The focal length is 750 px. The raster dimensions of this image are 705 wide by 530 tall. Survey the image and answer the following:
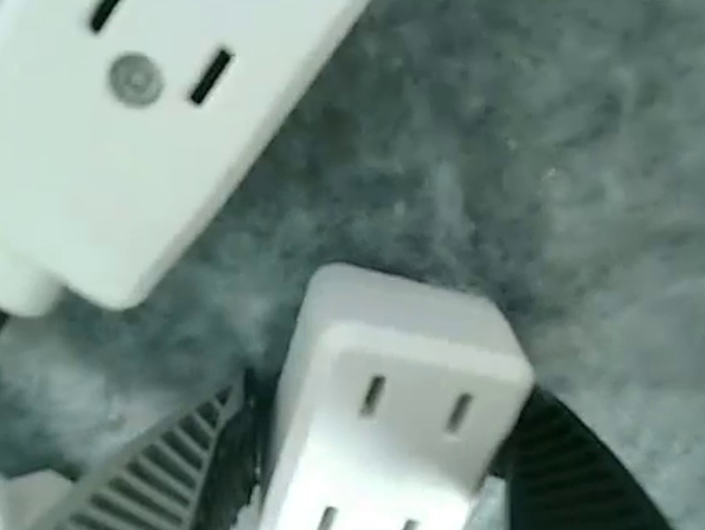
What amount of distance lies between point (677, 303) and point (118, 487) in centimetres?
9.2

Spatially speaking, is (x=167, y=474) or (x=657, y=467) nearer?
(x=167, y=474)

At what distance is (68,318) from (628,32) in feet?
0.30

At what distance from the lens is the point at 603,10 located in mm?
103

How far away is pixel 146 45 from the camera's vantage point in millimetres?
82

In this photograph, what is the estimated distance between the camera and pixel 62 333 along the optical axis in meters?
0.12

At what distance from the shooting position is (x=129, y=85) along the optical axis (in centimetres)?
8.4

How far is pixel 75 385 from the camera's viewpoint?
0.402ft

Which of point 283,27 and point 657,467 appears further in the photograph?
point 657,467

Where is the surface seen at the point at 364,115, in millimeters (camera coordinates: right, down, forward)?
(2, -21, 107)

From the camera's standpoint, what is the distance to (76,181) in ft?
0.29

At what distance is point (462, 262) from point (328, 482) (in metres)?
0.04

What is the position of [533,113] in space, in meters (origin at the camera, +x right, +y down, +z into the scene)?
(0.026, -0.022, 0.109)

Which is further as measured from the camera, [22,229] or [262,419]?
[262,419]

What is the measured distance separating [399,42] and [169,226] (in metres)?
0.04

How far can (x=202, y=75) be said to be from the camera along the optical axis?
8.5 centimetres

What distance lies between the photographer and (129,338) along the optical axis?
0.12 meters

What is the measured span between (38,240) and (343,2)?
4.6 centimetres

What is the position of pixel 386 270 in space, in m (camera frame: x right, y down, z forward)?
(0.005, 0.001, 0.119)

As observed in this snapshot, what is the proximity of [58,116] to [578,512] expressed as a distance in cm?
7.8

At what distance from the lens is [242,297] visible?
0.12 meters
